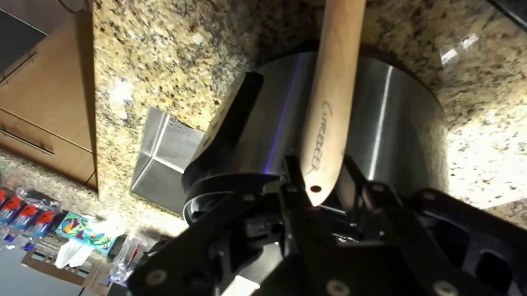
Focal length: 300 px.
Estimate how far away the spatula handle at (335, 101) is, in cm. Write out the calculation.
True size ≈ 2.1 cm
Edge pixels: (310, 98), (351, 104)
Apparent size = √((351 − 310)² + (104 − 98)²) = 41 px
Distance from the camera = focal length × true size ÷ apparent size = 300 × 2.1 ÷ 41 = 15.4 cm
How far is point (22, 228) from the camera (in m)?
1.264
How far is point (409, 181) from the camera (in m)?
0.216
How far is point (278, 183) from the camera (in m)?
0.190
